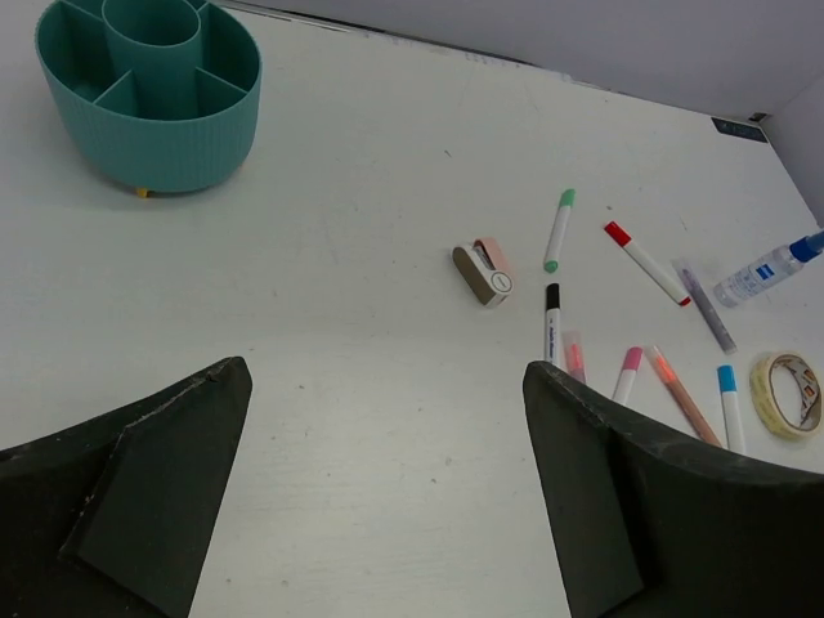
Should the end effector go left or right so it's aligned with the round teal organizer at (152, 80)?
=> Left.
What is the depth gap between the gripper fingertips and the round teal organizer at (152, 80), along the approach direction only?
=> 266 mm.
